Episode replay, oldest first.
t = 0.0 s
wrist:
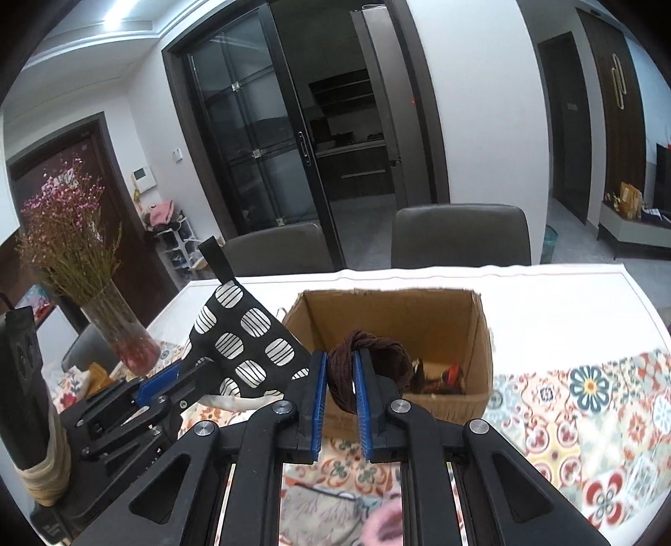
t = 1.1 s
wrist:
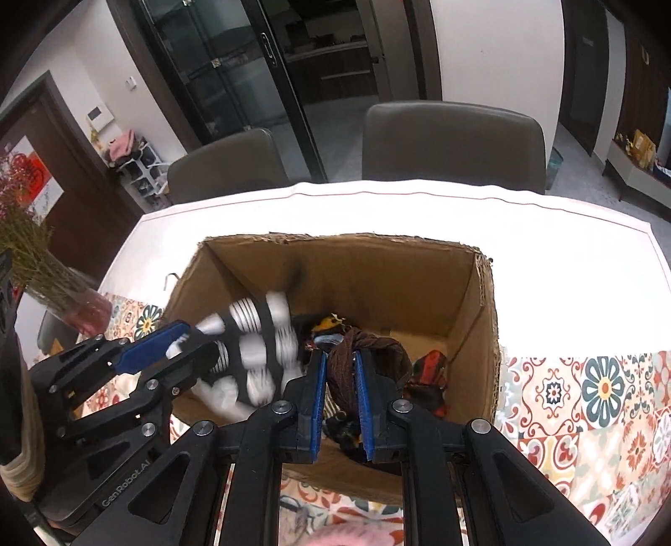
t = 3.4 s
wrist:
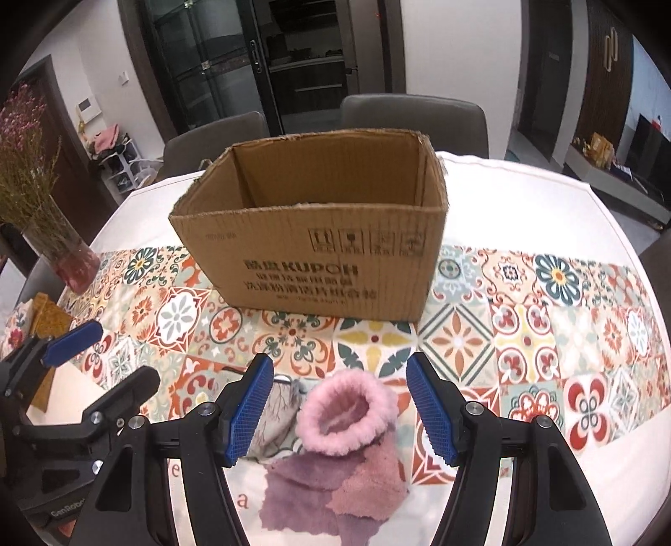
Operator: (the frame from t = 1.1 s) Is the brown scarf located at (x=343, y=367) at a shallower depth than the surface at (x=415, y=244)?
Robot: Yep.
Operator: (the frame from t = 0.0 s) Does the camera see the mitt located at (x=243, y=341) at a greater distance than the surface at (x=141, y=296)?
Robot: Nope.
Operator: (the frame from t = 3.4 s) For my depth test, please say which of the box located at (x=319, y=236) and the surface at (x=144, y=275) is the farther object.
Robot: The surface at (x=144, y=275).
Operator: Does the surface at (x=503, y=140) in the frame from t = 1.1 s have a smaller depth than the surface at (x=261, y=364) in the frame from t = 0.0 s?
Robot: Nope.
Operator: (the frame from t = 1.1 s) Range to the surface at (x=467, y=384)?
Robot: 147 millimeters.
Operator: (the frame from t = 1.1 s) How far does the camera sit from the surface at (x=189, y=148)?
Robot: 1351 millimeters.
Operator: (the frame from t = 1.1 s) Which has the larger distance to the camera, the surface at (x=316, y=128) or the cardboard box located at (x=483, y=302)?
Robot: The surface at (x=316, y=128).
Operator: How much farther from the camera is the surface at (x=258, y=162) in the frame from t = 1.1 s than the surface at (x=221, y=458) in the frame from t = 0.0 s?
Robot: 439 millimeters.
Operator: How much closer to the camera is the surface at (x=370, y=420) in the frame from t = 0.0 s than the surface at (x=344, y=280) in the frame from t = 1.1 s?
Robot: 139 millimeters.
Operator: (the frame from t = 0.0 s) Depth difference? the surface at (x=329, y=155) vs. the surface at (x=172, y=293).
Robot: 1099 millimeters.
